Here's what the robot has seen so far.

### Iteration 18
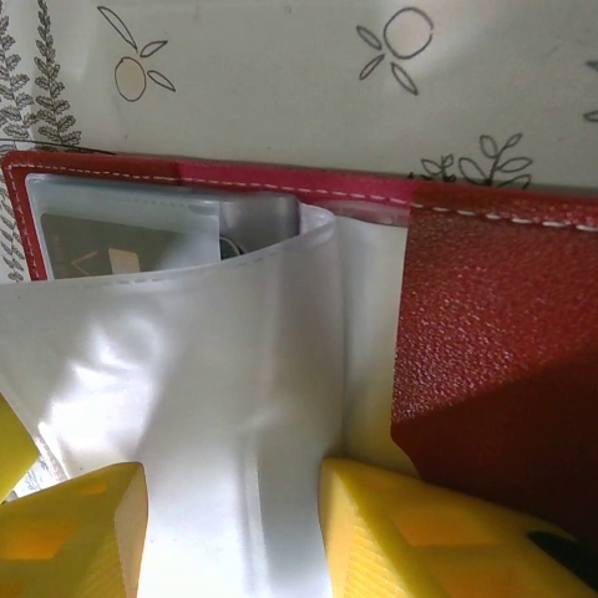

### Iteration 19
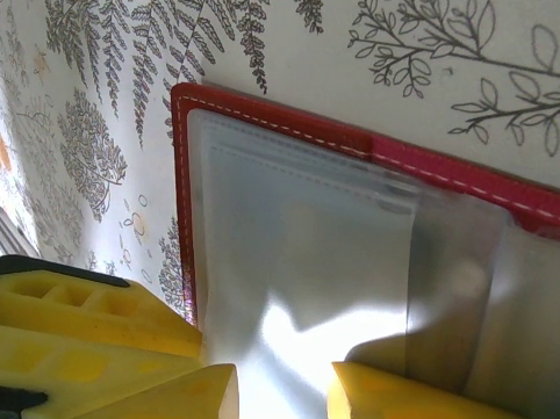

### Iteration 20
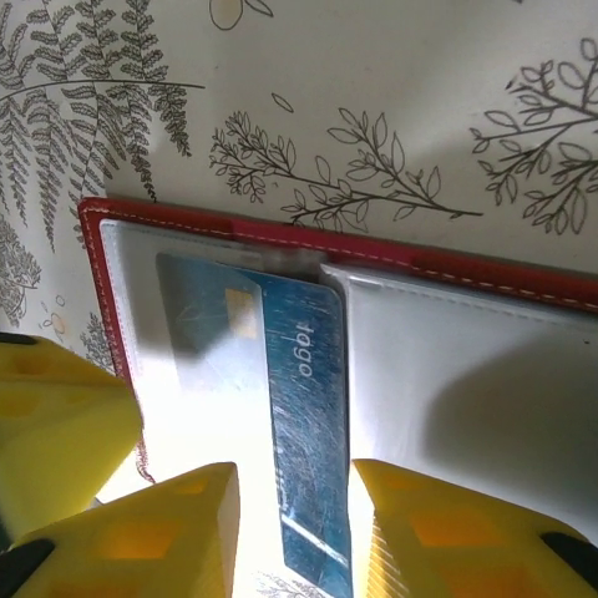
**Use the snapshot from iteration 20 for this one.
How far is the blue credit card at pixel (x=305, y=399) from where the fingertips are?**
about 0.9 in

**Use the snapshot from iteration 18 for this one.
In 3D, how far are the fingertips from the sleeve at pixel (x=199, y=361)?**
about 1.1 in

